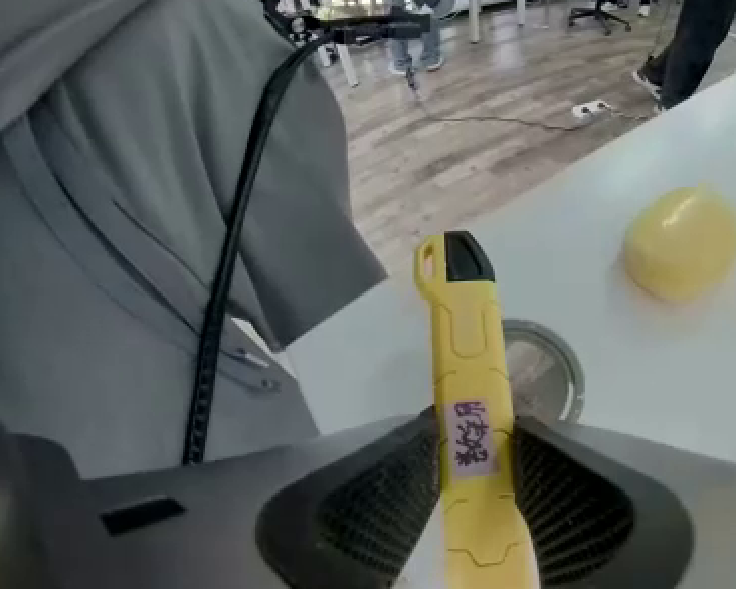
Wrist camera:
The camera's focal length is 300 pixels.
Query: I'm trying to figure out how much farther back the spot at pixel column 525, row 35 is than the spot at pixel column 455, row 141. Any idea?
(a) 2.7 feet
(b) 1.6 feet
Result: (b)
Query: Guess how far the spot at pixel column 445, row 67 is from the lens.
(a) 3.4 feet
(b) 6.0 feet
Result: (b)
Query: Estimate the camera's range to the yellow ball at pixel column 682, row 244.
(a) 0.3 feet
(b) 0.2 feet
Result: (a)
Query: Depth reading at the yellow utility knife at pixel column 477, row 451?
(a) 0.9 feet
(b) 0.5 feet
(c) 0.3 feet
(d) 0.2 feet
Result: (c)
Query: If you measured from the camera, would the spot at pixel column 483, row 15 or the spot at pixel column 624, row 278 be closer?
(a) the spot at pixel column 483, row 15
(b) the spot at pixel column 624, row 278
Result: (b)
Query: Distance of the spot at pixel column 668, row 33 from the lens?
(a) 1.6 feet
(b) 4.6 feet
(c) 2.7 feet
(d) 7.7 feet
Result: (b)
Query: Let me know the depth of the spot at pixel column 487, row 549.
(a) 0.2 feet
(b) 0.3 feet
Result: (b)
